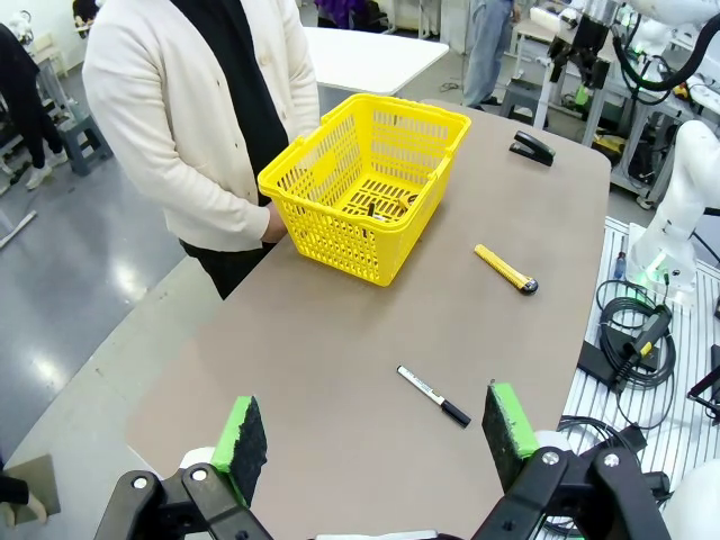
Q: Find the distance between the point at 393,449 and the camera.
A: about 21.2in
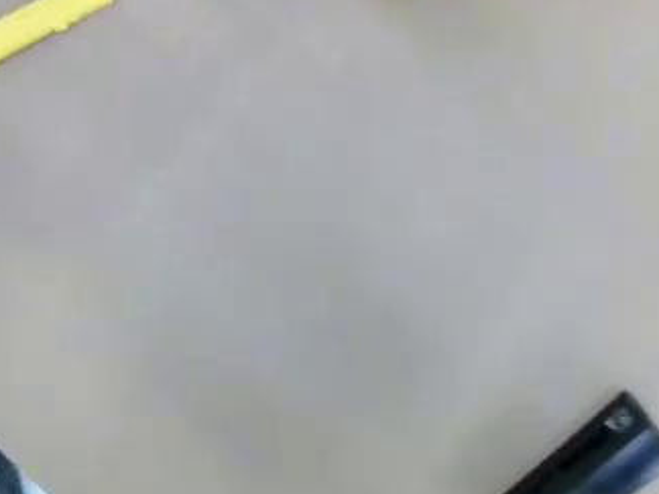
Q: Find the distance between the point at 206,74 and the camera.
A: about 15.7in
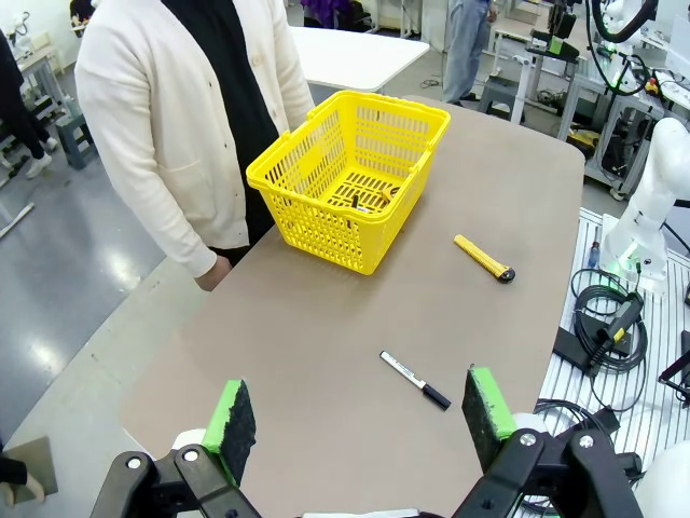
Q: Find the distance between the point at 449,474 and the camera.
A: about 19.2in
